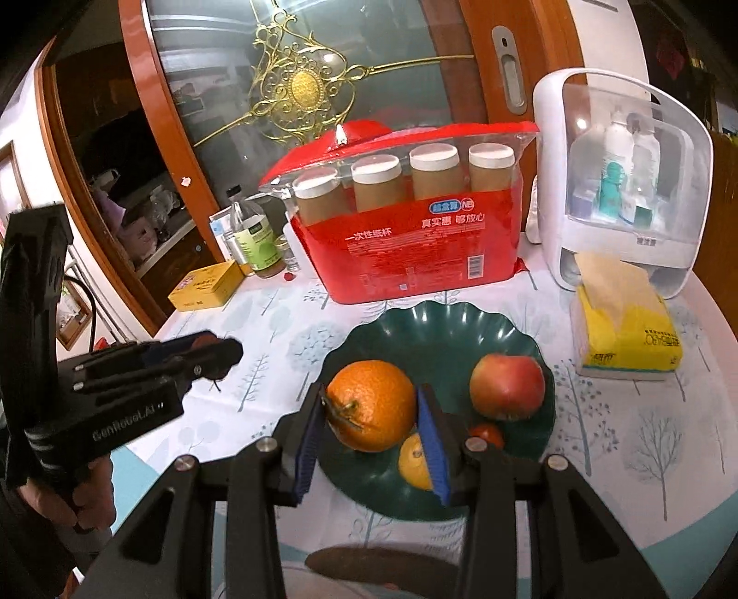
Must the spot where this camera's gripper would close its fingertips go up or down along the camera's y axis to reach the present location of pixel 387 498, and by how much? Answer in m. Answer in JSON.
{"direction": "down", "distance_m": 0.112}

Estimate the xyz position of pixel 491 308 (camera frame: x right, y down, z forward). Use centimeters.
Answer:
(15.7, -1.1, 33.9)

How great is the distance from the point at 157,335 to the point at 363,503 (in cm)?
60.8

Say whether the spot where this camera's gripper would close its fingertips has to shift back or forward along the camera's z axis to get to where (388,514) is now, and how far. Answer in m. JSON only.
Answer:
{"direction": "forward", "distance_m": 0.049}

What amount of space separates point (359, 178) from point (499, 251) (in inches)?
7.69

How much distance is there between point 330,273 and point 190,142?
0.502 m

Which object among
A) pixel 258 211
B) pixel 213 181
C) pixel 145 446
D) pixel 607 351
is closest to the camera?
pixel 607 351

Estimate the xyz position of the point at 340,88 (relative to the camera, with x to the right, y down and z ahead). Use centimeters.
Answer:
(-5.1, -39.5, 36.7)

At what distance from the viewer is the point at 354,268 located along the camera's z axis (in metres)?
0.354

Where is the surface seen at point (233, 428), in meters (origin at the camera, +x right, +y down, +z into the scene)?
(-0.169, 0.138, 0.300)

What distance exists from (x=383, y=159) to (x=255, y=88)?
1.223 ft

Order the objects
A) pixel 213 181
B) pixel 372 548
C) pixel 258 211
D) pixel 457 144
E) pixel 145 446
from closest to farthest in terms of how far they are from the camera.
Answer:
pixel 372 548 → pixel 457 144 → pixel 145 446 → pixel 258 211 → pixel 213 181

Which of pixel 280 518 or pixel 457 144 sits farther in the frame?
pixel 457 144

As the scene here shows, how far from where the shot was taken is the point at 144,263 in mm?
1038

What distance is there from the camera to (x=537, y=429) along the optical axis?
0.646 ft

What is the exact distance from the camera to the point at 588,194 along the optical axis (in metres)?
0.279

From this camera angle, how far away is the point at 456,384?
0.887 ft

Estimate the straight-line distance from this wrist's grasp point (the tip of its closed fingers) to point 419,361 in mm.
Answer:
183

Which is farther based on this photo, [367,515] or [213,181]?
[213,181]

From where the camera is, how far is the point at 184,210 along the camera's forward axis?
132.6 centimetres

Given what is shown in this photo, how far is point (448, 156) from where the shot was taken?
25.1 centimetres

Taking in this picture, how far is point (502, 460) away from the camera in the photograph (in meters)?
0.064

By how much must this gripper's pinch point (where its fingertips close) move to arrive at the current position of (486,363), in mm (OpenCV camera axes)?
(97, 3, 91)

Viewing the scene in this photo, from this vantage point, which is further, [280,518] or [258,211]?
[258,211]

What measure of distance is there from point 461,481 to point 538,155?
1.249 feet

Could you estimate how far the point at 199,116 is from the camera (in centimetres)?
41.4

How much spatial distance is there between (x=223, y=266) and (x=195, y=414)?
0.346 metres
